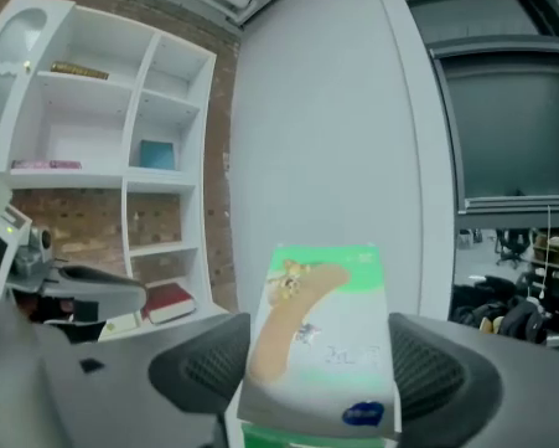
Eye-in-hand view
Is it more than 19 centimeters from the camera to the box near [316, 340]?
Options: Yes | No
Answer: No
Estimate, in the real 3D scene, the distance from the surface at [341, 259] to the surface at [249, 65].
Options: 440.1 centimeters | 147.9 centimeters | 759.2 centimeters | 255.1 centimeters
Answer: 147.9 centimeters
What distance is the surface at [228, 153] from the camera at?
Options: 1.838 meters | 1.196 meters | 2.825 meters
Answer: 1.196 meters
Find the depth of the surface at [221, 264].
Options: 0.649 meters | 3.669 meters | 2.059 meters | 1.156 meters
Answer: 1.156 meters
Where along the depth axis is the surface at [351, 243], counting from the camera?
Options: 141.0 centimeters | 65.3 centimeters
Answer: 65.3 centimeters
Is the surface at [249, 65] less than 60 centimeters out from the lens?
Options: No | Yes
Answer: No
